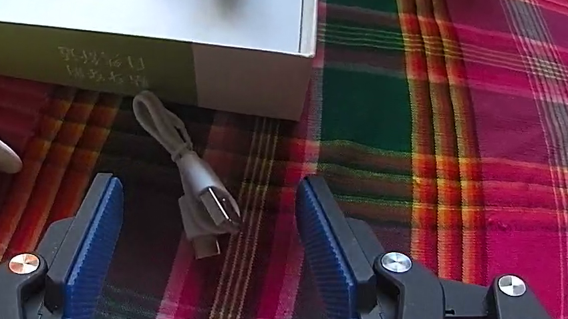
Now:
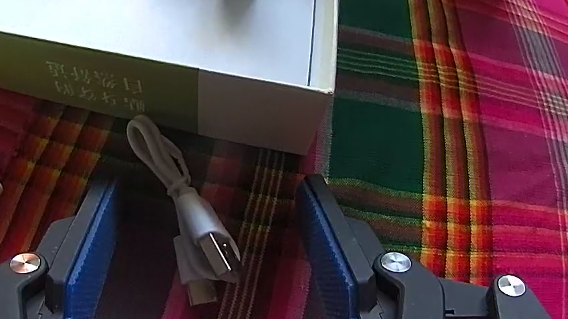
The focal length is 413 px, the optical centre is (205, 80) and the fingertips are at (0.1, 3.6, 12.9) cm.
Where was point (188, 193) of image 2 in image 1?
[189, 155]
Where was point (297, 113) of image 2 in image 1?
[287, 79]
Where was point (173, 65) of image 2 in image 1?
[170, 41]
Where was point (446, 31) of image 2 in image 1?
[431, 4]
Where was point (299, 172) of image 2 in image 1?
[293, 137]
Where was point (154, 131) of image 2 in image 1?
[157, 104]
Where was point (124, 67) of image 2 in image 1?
[128, 46]
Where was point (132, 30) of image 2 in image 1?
[135, 16]
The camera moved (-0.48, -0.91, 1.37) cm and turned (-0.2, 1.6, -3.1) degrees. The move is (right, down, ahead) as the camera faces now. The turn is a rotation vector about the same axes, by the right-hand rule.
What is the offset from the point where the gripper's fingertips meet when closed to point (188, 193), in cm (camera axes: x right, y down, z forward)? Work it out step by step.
Match in image 1: (189, 155)
Lens distortion: small
Without the rotation = (189, 155) rotated by (0.2, -1.6, 3.1) degrees = (173, 152)
Shift in y = 152 - 193 = -41 px
Pixels from centre = 152 - 80 = 72 px
Depth = (focal length * move down - pixels from centre * move ahead) / shift = (413 * (-0.91) - 72 * 1.37) / (-41) = (-375.83 - 98.64) / (-41) = -474.47 / (-41) = 11.6 cm
Right of the camera = (x - centre x) * depth / focal length = (188 - 205) * 11.6 / 413 = -0.5 cm
Down from the camera = (y - centre y) * depth / focal length = (193 - 80) * 11.6 / 413 = 3.2 cm
Offset = (right, down, depth) - fingertips = (-0.5, 3.2, 11.6) - (0.1, 3.6, 12.9) = (-0.6, -0.4, -1.3) cm
Between the fingers? yes
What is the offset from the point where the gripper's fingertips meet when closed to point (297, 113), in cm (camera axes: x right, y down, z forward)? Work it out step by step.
Match in image 1: (287, 79)
Lens distortion: small
Without the rotation = (287, 79) rotated by (0.2, -1.6, 3.1) degrees = (275, 82)
Shift in y = 82 - 113 = -31 px
Pixels from centre = 82 - 80 = 2 px
Depth = (focal length * move down - pixels from centre * move ahead) / shift = (413 * (-0.91) - 2 * 1.37) / (-31) = (-375.83 - 2.74) / (-31) = -378.57 / (-31) = 12.2 cm
Right of the camera = (x - centre x) * depth / focal length = (297 - 205) * 12.2 / 413 = 2.7 cm
Down from the camera = (y - centre y) * depth / focal length = (113 - 80) * 12.2 / 413 = 1.0 cm
Offset = (right, down, depth) - fingertips = (2.7, 1.0, 12.2) - (0.1, 3.6, 12.9) = (2.6, -2.6, -0.7) cm
Between the fingers? no
